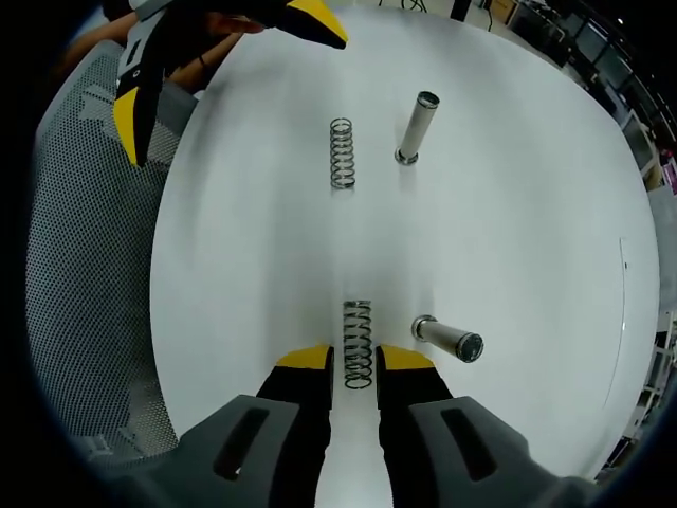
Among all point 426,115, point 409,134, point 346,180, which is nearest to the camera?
point 426,115

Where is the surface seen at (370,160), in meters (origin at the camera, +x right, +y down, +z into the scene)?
(0.017, -0.063, 0.145)

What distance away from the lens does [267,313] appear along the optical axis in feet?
0.412

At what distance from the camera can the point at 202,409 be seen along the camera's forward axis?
110 mm

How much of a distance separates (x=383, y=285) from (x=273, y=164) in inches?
4.35

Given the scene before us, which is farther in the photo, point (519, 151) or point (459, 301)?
point (519, 151)

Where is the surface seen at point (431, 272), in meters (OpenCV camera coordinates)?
(0.051, 0.012, 0.130)

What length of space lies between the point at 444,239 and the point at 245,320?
0.135 metres

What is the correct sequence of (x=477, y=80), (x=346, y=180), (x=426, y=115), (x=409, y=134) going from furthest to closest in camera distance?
(x=477, y=80) → (x=346, y=180) → (x=409, y=134) → (x=426, y=115)

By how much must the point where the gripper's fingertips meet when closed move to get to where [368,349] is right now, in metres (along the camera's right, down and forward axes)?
(0.009, -0.005, -0.005)

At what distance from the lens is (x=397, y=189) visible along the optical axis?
0.459 ft

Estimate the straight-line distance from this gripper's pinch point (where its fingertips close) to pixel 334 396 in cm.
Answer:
2.9

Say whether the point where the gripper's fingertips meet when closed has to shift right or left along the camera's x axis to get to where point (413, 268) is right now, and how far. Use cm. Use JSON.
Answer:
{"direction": "right", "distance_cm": 3.6}

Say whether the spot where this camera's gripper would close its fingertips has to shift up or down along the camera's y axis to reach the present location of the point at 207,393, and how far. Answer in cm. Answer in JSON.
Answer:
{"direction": "down", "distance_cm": 3.9}

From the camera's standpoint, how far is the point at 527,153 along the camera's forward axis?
150 mm

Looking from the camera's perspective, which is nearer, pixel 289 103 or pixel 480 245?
pixel 480 245

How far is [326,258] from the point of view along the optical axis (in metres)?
0.132

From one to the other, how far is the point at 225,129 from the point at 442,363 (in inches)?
9.59

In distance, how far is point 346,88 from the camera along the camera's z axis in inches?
6.31

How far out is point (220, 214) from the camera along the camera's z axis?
13.8cm

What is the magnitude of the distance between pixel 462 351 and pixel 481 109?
0.220m

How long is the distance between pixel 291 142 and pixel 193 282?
4.84 inches

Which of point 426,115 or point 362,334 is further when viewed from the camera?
point 362,334

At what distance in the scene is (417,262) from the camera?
131 millimetres

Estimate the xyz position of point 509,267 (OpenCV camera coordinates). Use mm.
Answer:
(116, 11, 130)

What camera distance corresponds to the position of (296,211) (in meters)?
0.138

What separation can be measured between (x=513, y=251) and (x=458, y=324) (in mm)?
70
